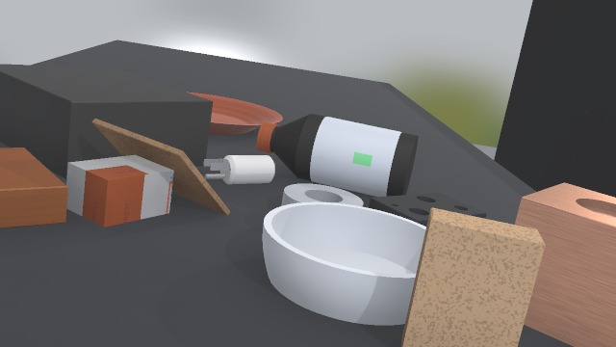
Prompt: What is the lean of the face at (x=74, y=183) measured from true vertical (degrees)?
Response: 0

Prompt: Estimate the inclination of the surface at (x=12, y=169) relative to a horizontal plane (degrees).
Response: 0

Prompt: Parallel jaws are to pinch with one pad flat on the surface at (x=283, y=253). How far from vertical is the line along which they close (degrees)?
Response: 86

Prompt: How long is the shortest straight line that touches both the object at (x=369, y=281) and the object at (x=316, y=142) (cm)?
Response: 12

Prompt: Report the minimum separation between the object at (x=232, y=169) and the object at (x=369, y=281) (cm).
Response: 13

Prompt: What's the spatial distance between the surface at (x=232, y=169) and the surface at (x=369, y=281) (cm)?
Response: 25

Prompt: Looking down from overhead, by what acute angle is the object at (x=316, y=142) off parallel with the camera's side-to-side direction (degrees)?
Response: 15

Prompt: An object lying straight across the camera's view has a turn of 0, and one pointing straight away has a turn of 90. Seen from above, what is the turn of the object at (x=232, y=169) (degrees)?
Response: 35

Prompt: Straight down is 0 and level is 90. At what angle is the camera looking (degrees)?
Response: 75

